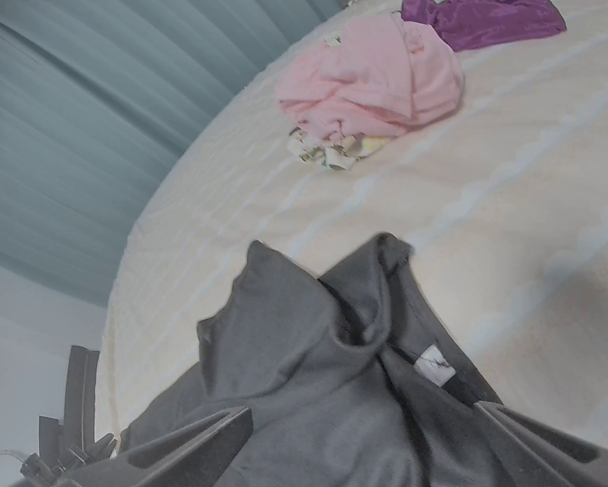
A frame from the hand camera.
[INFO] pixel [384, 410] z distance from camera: 4.4 in.
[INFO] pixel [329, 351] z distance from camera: 5.8 in.
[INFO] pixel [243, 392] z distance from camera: 7.1 in.
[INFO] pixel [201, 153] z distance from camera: 32.2 in.
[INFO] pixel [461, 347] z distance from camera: 4.2 in.
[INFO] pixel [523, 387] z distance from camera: 2.9 in.
